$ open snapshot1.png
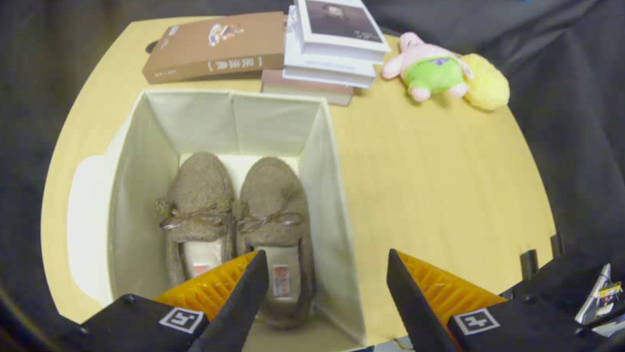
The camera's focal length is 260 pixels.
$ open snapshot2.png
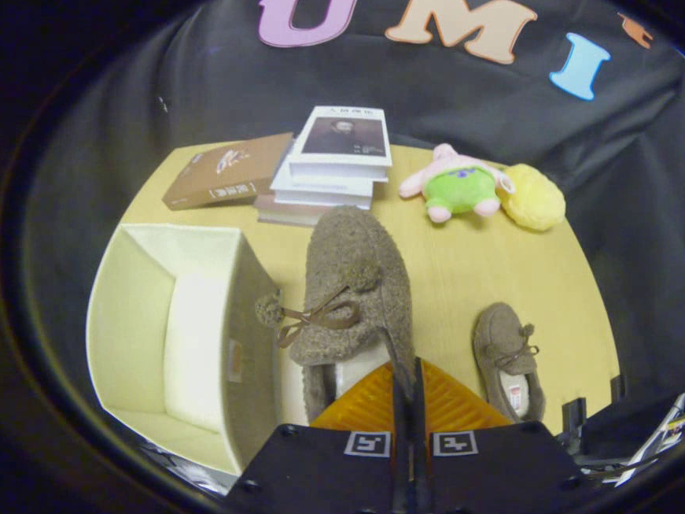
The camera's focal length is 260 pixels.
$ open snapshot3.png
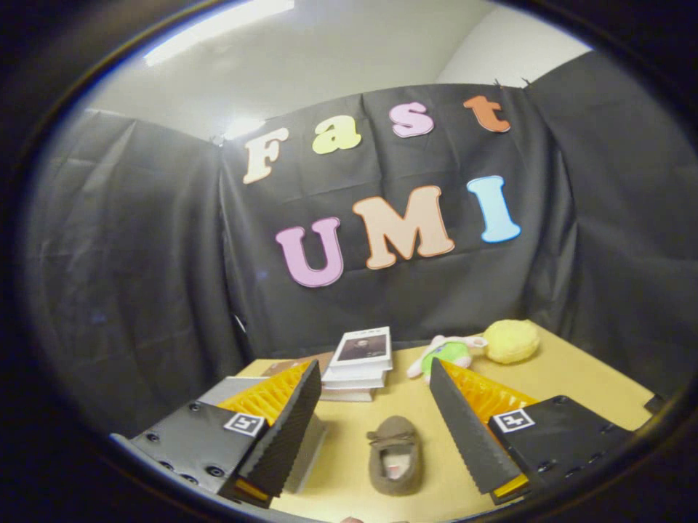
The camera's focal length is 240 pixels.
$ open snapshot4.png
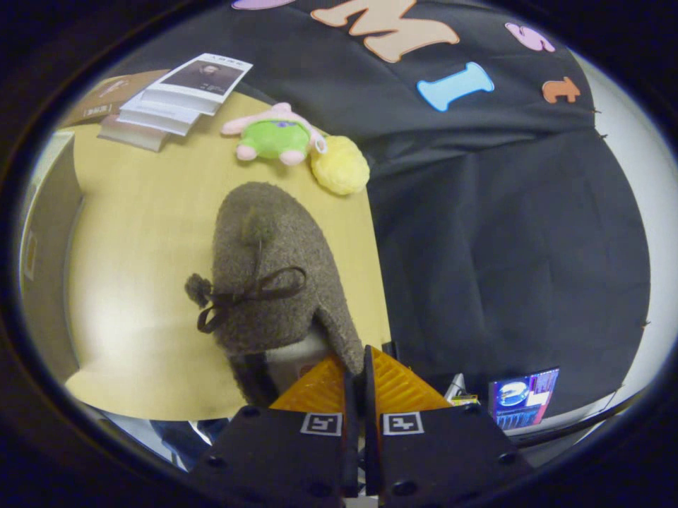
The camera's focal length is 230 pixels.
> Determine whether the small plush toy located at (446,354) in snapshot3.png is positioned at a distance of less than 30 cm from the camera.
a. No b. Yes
a
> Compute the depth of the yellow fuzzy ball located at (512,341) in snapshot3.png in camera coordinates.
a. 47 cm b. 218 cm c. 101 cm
a
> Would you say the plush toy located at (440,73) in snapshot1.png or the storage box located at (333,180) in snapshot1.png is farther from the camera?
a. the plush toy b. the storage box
a
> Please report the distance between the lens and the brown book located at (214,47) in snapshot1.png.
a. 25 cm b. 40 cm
b
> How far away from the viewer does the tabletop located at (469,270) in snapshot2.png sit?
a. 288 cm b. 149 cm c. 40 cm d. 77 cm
c
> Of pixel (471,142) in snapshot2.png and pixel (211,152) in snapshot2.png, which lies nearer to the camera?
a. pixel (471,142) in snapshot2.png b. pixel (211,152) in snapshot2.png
b
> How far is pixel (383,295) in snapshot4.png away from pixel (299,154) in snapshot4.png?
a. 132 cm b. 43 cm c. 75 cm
b
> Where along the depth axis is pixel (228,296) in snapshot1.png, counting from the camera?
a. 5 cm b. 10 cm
b
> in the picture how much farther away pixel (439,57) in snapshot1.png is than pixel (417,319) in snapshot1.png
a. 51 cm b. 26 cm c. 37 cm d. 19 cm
c
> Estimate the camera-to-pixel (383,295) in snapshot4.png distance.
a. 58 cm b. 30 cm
a
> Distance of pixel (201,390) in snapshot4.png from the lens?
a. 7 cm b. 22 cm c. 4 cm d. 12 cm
b
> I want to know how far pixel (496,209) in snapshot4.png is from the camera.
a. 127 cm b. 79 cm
b
